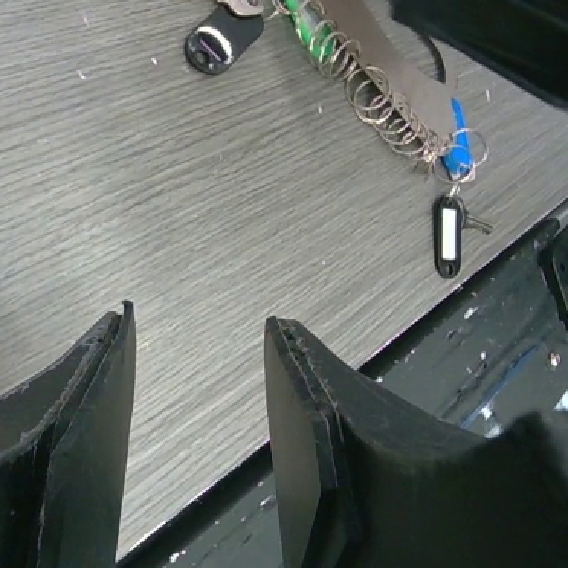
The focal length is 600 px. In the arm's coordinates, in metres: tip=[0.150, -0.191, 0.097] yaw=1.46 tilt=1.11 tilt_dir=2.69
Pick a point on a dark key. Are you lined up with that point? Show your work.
Dark key: at (217, 43)
Where the gripper would land if lowered straight down: (72, 331)
Gap right in the picture ≈ 0.061 m
Gap up in the picture ≈ 0.127 m
Picture right, in the arm's axes = (cos(yaw), sin(yaw)) = (cos(1.46), sin(1.46)) = (0.111, 0.994)
Picture up, in the arm's axes = (-sin(yaw), cos(yaw)) = (-0.994, 0.111)
Move = gap right × picture right + gap up × picture up = 0.061 × (0.111, 0.994) + 0.127 × (-0.994, 0.111) = (-0.119, 0.075) m
Goal = tip + move = (0.150, -0.191) + (-0.119, 0.075) = (0.031, -0.116) m
Distance to move = √((-0.119)² + 0.075²) = 0.141 m
Lined up (within 0.02 m)? 0.141 ≥ 0.02, so no
